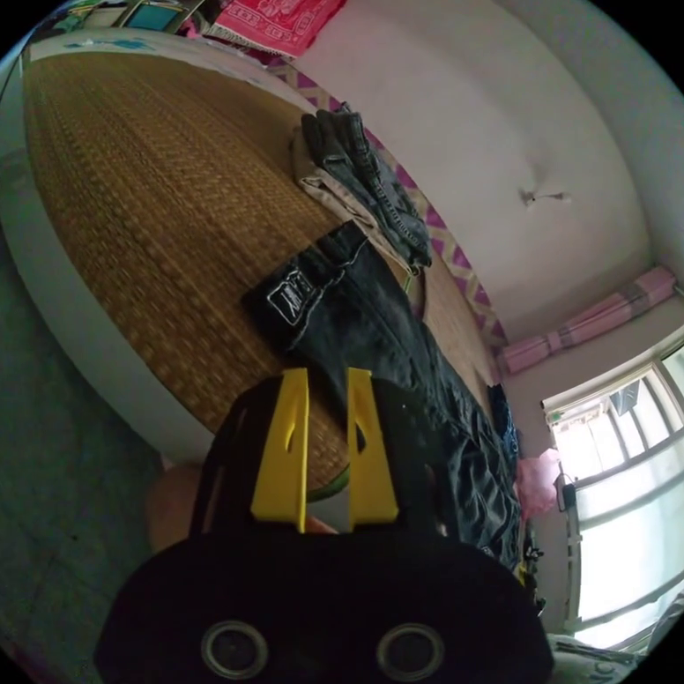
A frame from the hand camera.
From the camera, how far is pixel 424,206? A rough figure will do. Say it as you would aloud.
=> One hundred ninety-four centimetres.
Is pixel 470,195 nearer to the camera than pixel 402,243, or the other way round?
=> Pixel 402,243.
I need the actual distance from pixel 507,319 to pixel 268,249, not the on-screen one. A rough figure will do. Say it as you would aloud.
=> Two hundred seventy-three centimetres.
Has pixel 507,319 got more than 340 centimetres of space between it and the camera? (Y/N)
=> N.
I want the depth gap: how far behind pixel 268,249 is pixel 490,364? A rough figure will do. Say it as you would aloud.
=> One hundred forty-seven centimetres.
Camera-to-pixel 481,419 range? A rough figure will do. Say it as you would aloud.
=> Seventy-five centimetres.
